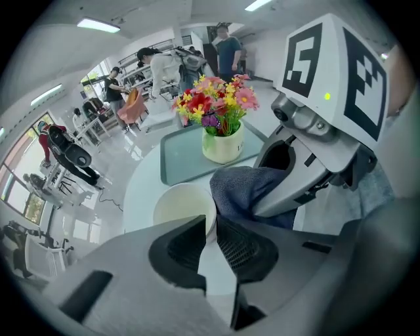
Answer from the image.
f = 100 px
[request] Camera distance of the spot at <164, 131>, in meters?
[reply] 1.193 m
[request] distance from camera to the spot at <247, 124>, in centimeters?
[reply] 35.2 cm
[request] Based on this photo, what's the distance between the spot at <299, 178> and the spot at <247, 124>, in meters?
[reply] 0.345 m
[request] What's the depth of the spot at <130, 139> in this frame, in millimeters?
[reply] 1736 mm
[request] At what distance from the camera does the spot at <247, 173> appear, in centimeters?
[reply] 10.8 cm
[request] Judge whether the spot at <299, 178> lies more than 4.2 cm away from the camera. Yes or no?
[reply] yes
